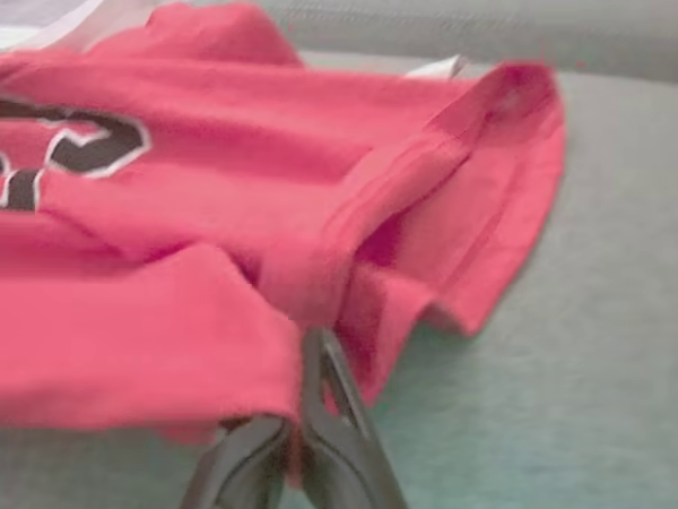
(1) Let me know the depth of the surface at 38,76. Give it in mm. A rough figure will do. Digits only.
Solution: 212
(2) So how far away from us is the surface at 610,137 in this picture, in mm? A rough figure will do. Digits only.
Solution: 263
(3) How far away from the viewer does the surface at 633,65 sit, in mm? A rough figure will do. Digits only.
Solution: 518
